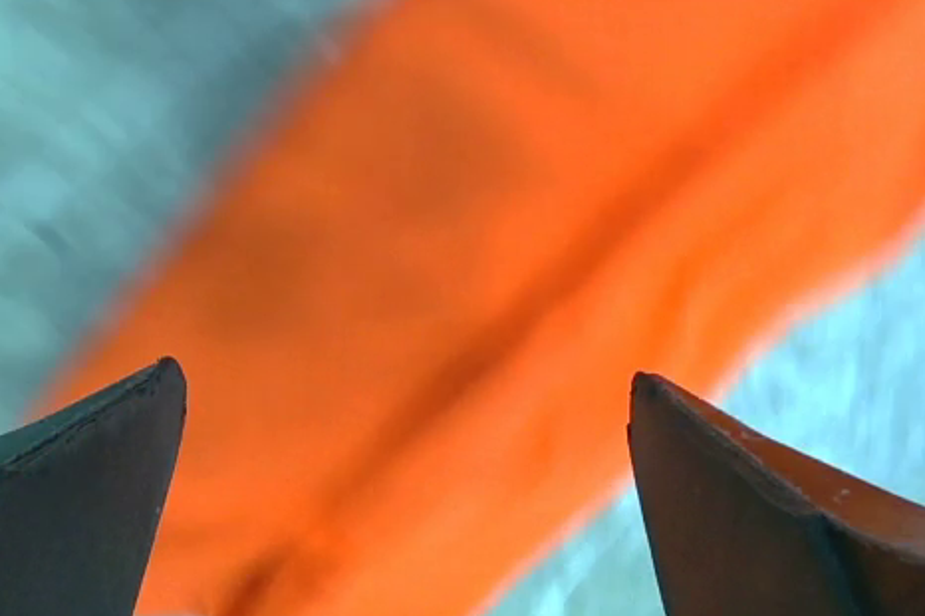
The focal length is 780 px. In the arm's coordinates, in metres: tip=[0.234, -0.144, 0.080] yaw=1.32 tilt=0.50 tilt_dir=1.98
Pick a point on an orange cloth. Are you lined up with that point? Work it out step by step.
Orange cloth: pixel (703, 58)
Going straight down, the gripper lands at: (306, 221)
Offset right in the picture ≈ 0.117 m
Offset up in the picture ≈ 0.032 m
Picture right, in the arm's axes = (cos(yaw), sin(yaw)) = (cos(1.32), sin(1.32)) = (0.248, 0.969)
Picture up, in the arm's axes = (-sin(yaw), cos(yaw)) = (-0.969, 0.248)
Move = offset right · picture right + offset up · picture up = 0.117 · (0.248, 0.969) + 0.032 · (-0.969, 0.248) = (-0.002, 0.121) m
New position = tip + move = (0.234, -0.144) + (-0.002, 0.121) = (0.232, -0.023) m
Length of the move = √((-0.002)² + 0.121²) = 0.121 m
Lined up (within 0.02 m)? 0.121 ≥ 0.02, so no
